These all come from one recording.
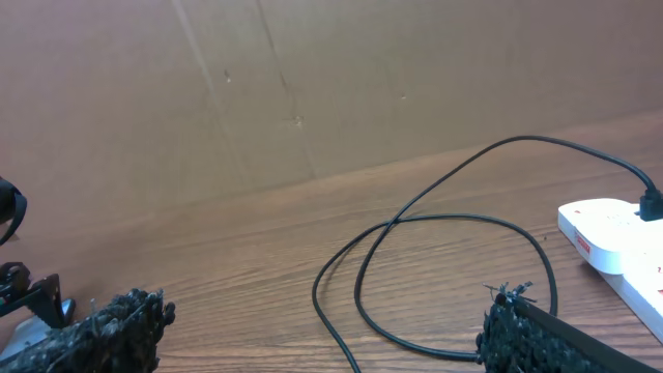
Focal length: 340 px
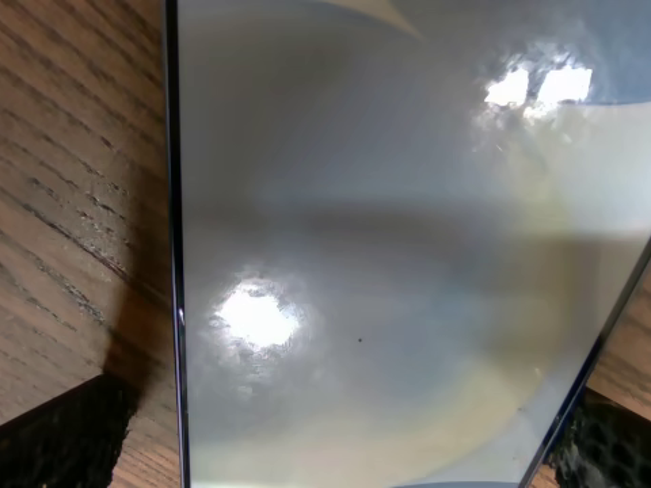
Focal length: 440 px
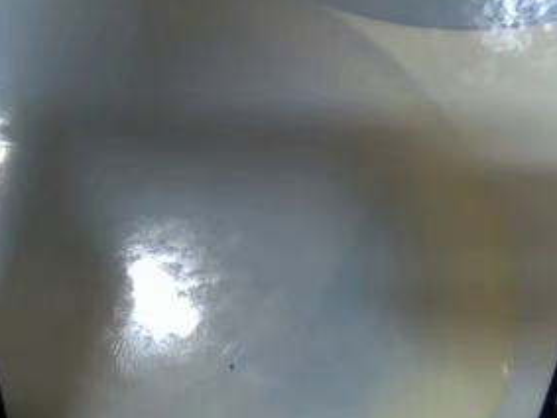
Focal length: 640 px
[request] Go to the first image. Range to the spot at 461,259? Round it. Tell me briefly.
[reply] Looks like 0.36 m.
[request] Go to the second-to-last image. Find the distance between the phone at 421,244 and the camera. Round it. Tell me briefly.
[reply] 0.08 m.
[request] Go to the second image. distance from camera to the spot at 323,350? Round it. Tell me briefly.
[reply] 0.09 m.
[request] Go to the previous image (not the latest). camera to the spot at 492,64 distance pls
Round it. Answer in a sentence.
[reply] That's 0.06 m.
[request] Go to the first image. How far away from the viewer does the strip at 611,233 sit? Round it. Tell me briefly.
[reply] Looks like 0.27 m.
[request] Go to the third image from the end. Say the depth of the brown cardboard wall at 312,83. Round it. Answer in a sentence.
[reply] It's roughly 0.59 m from the lens.
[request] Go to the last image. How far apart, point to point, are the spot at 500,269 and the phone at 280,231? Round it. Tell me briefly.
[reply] Roughly 0.03 m.
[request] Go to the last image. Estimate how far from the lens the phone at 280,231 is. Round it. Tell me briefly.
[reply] Around 0.08 m.
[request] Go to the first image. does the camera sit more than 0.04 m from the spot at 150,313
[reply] yes
